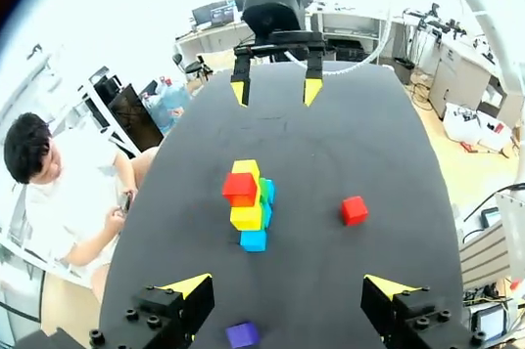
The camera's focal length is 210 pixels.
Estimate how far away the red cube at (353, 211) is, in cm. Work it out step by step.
Physical span ≈ 4.2 cm
Endpoints: (349, 197), (358, 223)
Span in pixels = √((358 − 349)² + (223 − 197)²) = 28 px
Distance = focal length × physical span / span in pixels = 210 × 4.2 / 28 = 31.5 cm
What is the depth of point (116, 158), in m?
0.70
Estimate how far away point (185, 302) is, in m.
0.07
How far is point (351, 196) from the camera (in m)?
0.33
